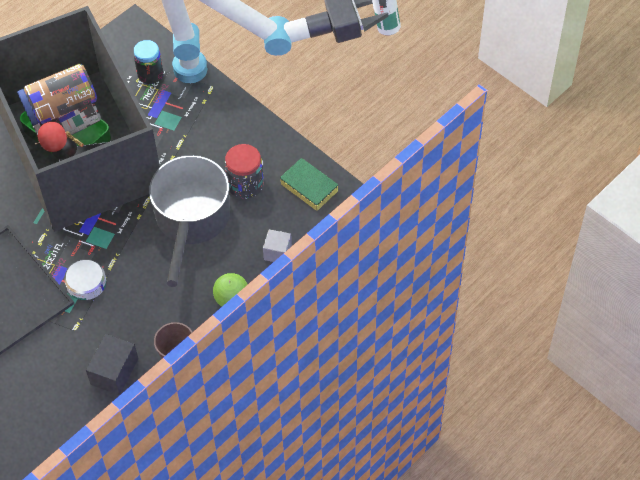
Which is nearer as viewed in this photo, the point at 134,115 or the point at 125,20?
the point at 134,115

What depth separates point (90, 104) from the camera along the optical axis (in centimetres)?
316.7

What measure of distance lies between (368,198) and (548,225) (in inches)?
72.42

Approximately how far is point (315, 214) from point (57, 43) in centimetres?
70.1

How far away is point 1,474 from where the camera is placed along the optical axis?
9.322 feet

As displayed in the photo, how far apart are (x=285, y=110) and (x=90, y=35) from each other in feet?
4.222

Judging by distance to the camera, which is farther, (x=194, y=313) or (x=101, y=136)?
(x=101, y=136)

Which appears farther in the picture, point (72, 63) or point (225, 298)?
point (72, 63)

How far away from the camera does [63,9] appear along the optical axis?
4.712 meters

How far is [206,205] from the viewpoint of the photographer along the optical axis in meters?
3.169

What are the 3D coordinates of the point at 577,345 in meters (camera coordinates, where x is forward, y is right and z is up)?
(3.822, 0.684, -0.280)

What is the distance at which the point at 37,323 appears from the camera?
3.008 m

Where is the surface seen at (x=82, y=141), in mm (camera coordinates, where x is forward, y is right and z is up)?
(3262, -539, 223)

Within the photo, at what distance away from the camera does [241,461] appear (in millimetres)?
2834

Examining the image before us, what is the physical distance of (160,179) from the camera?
3.136 meters

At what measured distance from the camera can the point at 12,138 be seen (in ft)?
10.589

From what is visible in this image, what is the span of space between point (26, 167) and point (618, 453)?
1.761 m

